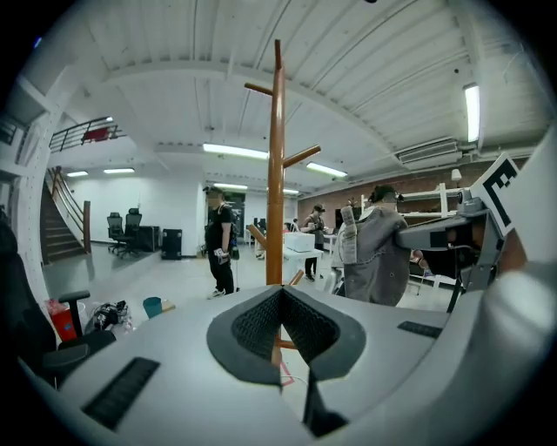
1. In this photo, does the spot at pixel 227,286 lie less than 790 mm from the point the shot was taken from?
No.
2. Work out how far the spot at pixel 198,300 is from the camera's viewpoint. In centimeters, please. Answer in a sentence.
The range from the camera to the spot at pixel 198,300 is 152.7 cm.
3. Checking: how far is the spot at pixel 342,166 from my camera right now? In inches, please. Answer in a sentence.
The range from the camera to the spot at pixel 342,166 is 135.3 in.
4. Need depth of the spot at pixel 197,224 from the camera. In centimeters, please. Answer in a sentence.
The distance from the camera to the spot at pixel 197,224 is 353.3 cm.
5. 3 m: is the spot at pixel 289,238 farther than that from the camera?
No.
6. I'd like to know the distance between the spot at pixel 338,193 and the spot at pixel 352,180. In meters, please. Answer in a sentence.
The segment joining the spot at pixel 338,193 and the spot at pixel 352,180 has a length of 0.740 m.
